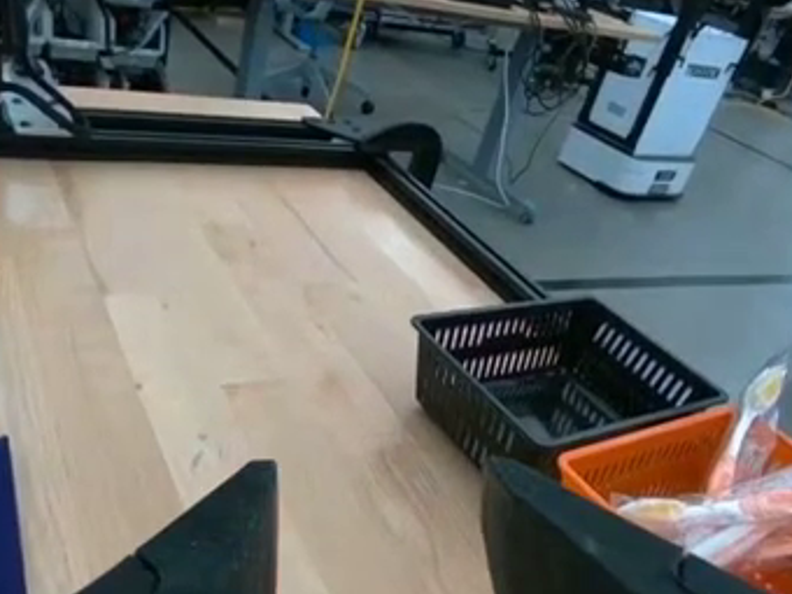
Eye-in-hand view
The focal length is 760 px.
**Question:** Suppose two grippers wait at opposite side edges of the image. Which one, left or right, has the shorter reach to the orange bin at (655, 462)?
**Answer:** Right.

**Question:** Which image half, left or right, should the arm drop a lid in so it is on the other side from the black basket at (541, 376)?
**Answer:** Left.

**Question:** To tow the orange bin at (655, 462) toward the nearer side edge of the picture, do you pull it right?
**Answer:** Yes.

